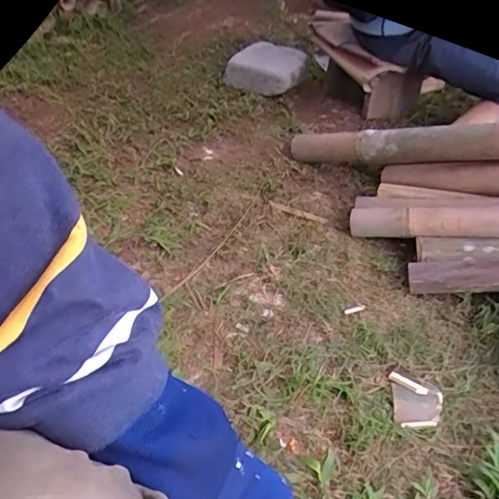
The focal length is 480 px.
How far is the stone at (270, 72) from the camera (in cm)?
151.4
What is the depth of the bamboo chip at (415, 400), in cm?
67.6
